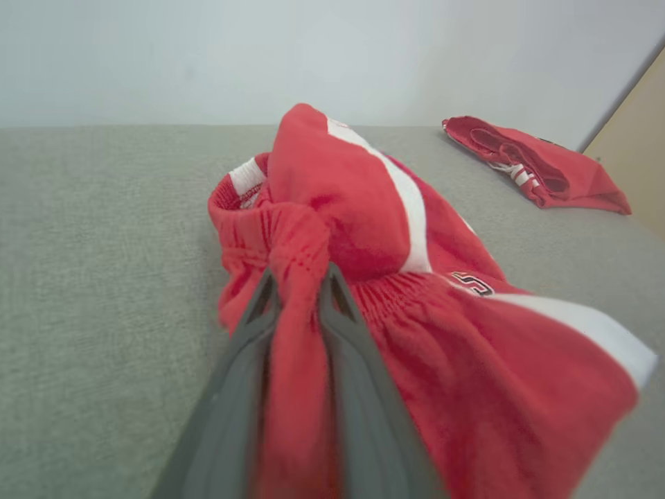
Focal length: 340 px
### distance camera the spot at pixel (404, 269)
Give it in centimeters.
around 12.7 centimeters

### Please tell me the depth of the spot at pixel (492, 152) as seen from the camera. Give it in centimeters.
around 41.3 centimeters

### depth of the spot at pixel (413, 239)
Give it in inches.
around 5.1 inches

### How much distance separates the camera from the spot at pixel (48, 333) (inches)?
around 4.4 inches

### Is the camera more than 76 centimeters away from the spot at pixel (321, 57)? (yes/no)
no

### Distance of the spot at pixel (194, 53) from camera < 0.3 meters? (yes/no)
no

